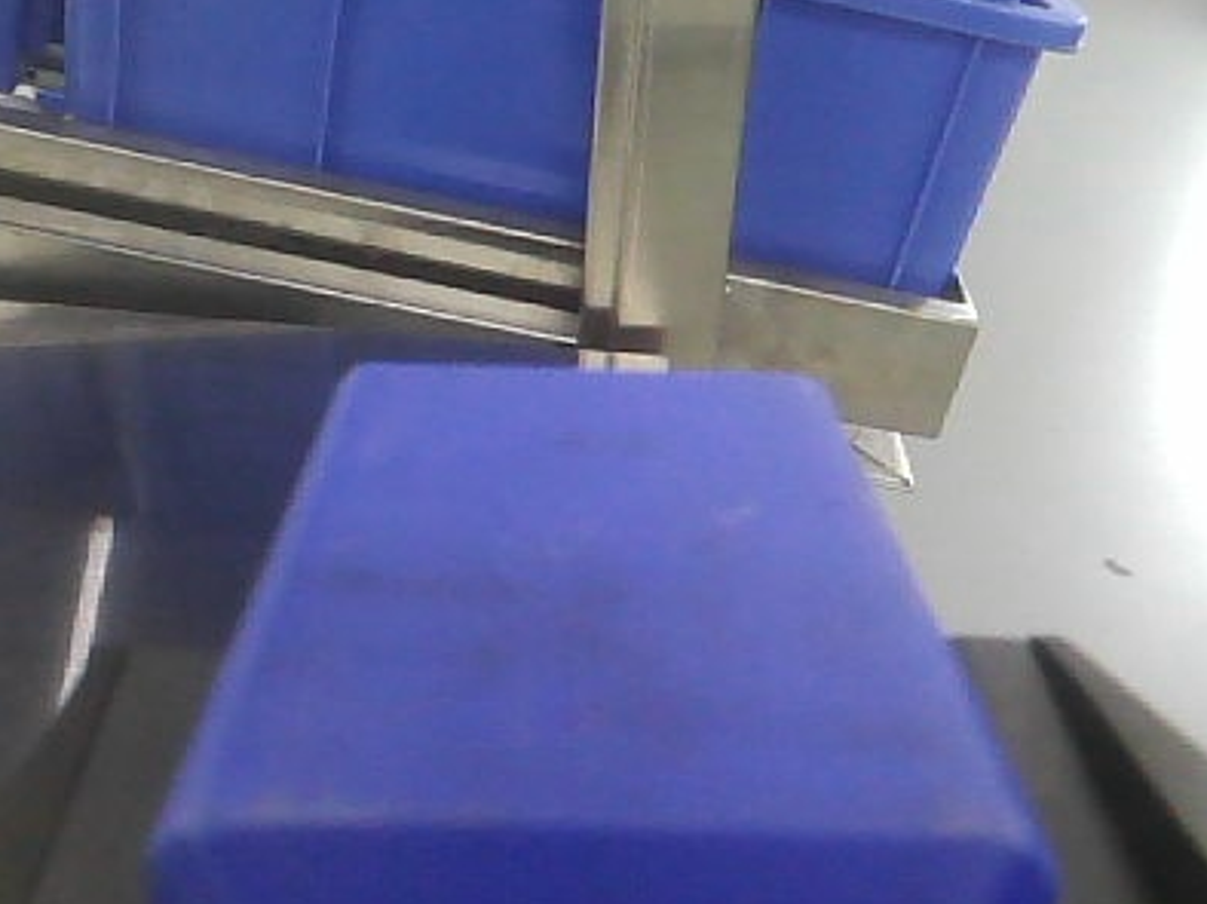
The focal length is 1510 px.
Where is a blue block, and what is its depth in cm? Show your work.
Pixel: (595, 798)
Endpoints: (194, 743), (991, 743)
Apparent size = 991 - 194 = 797 px
True size ≈ 4.0 cm
Depth = focal length × true size / apparent size = 1510 × 4.0 / 797 = 7.6 cm
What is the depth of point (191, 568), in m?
0.521
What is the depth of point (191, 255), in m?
0.703
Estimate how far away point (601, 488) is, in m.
0.103
